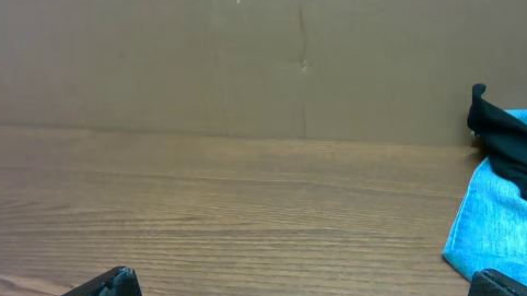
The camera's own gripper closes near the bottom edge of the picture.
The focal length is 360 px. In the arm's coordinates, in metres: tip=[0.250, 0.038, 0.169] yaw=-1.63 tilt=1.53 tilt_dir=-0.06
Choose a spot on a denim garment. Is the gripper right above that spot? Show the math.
Denim garment: at (506, 239)
Spot straight below the gripper: below the picture
Error right in the picture ≈ 0.210 m
Error up in the picture ≈ 0.226 m
Picture right, in the arm's axes = (cos(yaw), sin(yaw)) = (cos(-1.63), sin(-1.63)) = (-0.059, -0.998)
Picture up, in the arm's axes = (-sin(yaw), cos(yaw)) = (0.998, -0.059)
Move = error right × picture right + error up × picture up = 0.210 × (-0.059, -0.998) + 0.226 × (0.998, -0.059) = (0.213, -0.223) m
New position = tip + move = (0.250, 0.038) + (0.213, -0.223) = (0.463, -0.185) m
Length of the move = √(0.213² + (-0.223)²) = 0.308 m
Lined up (within 0.02 m)? 0.308 ≥ 0.02, so no
